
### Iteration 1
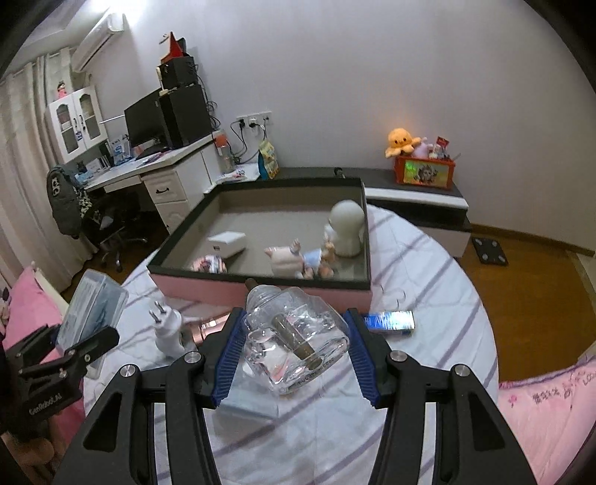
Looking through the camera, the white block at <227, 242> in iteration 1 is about 0.305 m away.
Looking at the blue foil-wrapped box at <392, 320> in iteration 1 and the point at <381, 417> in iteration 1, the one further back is the blue foil-wrapped box at <392, 320> in iteration 1.

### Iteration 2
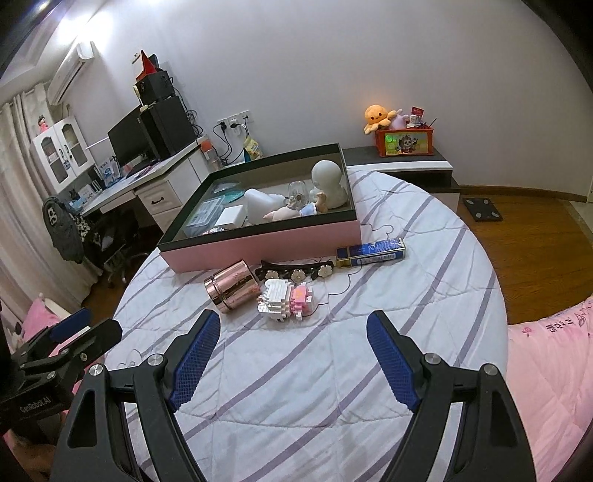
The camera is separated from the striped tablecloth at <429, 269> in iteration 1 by 0.265 m.

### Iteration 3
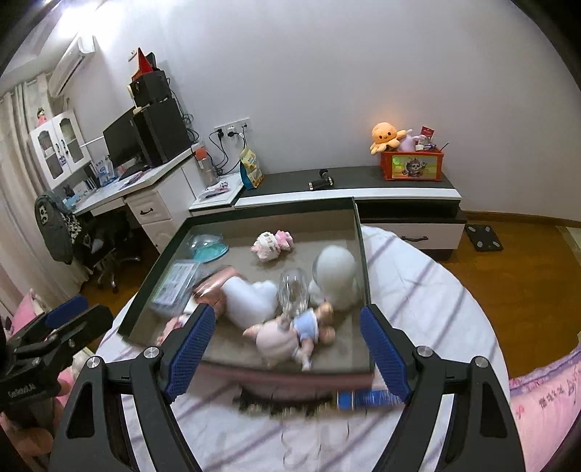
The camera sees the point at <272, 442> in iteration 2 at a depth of 0.137 m.

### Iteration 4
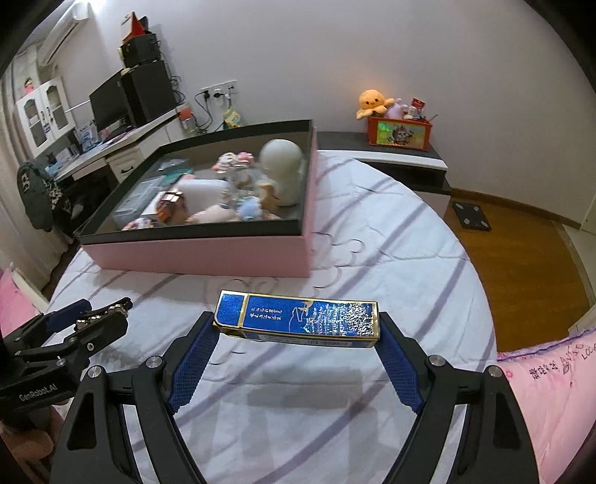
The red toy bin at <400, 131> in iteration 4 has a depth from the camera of 0.932 m.
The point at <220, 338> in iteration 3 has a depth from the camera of 0.240 m.
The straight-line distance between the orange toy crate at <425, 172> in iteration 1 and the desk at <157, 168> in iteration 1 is 1.464 m.
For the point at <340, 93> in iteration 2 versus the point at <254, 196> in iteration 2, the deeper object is the point at <340, 93> in iteration 2.
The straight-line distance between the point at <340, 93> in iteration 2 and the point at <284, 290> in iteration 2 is 1.336 m.
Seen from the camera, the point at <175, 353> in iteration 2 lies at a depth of 0.076 m.
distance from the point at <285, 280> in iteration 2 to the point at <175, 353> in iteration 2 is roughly 0.164 m
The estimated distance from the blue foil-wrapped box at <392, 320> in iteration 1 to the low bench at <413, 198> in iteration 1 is 0.965 m.
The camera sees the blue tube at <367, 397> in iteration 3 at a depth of 0.151 m.
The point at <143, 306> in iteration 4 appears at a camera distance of 0.184 m.
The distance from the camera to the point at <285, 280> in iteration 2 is 0.235 m.
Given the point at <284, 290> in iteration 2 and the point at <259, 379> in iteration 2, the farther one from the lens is the point at <284, 290> in iteration 2.
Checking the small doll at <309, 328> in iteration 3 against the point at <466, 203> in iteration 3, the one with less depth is the small doll at <309, 328> in iteration 3.
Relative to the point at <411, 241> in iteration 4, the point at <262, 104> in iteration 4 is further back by 0.942 m.
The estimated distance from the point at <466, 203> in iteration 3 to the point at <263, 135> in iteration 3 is 1.446 m.
